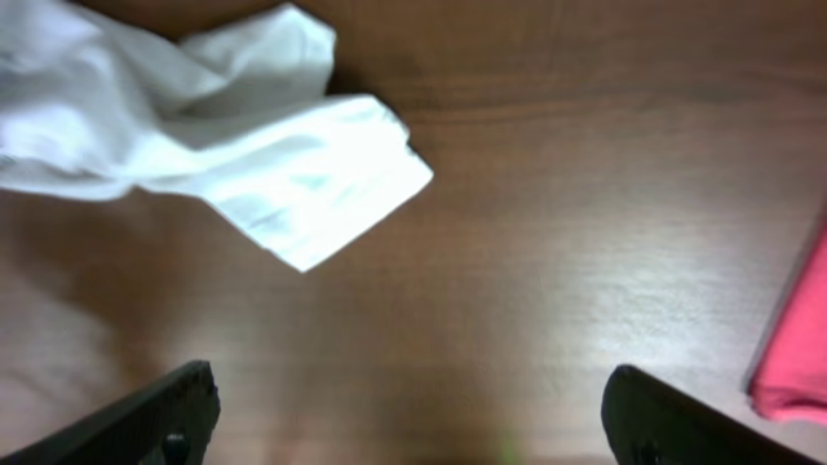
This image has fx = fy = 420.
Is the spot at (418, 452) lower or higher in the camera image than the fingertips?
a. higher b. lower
b. lower
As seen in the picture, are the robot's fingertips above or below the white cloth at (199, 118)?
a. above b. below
b. below
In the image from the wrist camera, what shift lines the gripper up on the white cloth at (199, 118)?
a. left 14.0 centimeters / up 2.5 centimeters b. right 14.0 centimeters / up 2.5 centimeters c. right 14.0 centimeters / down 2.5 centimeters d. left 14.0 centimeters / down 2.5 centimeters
a. left 14.0 centimeters / up 2.5 centimeters
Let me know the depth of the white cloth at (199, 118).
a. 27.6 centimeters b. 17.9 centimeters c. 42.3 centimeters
a. 27.6 centimeters
